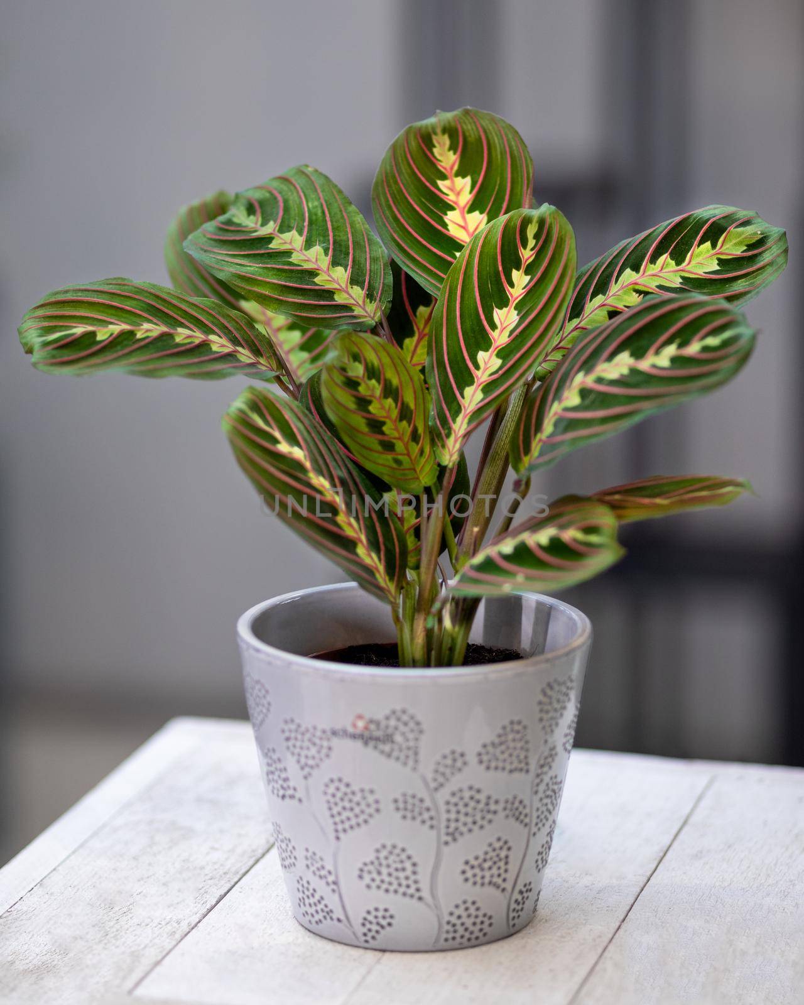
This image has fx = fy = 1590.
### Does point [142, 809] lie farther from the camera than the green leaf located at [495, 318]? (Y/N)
Y

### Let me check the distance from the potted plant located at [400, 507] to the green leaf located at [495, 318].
Somewhere around 94 mm.

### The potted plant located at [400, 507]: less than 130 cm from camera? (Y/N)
Y

